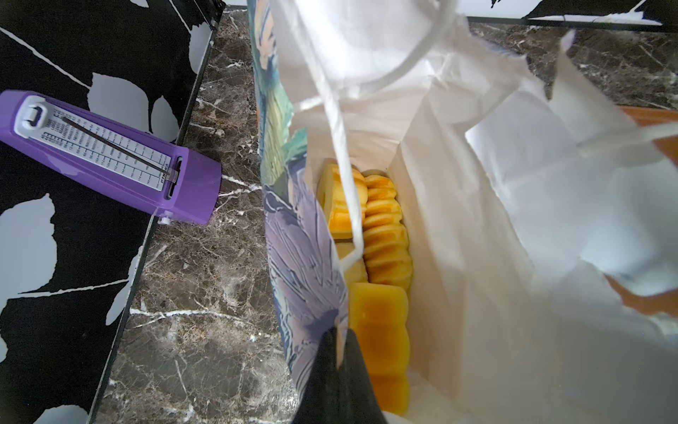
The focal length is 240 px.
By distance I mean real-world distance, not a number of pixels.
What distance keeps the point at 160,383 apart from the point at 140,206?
22.2 centimetres

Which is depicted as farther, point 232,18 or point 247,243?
point 232,18

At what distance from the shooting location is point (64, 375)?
322mm

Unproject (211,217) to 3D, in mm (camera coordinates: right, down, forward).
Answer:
(-183, 17, 360)

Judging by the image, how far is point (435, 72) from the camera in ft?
0.362

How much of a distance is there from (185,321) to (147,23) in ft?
1.409

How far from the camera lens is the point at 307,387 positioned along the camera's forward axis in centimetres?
6.8

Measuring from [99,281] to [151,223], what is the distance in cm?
10.4

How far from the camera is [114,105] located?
34.0 cm

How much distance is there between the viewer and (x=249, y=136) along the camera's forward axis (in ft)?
1.269

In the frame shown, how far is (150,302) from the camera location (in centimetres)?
33.9

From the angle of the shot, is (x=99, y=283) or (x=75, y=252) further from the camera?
(x=99, y=283)

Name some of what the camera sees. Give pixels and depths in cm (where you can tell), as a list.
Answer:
- ridged loaf (385, 234)
- cord handle (344, 172)
- segmented loaf (379, 330)
- purple metronome (109, 158): 24.3 cm

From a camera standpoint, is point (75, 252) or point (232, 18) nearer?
point (75, 252)

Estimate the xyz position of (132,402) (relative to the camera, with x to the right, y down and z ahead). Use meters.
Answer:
(-0.263, 0.242, 0.312)

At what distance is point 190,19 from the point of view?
1.479ft

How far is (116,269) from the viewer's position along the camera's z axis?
0.374m

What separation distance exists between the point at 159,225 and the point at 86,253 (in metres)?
0.092
